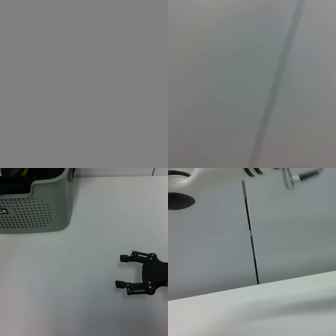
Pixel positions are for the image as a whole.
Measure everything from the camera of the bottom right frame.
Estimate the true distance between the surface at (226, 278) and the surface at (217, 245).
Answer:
around 7.0 cm
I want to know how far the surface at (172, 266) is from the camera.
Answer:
around 83.5 cm
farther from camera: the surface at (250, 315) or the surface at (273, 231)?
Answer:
the surface at (273, 231)
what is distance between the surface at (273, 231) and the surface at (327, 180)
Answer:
around 15.1 cm
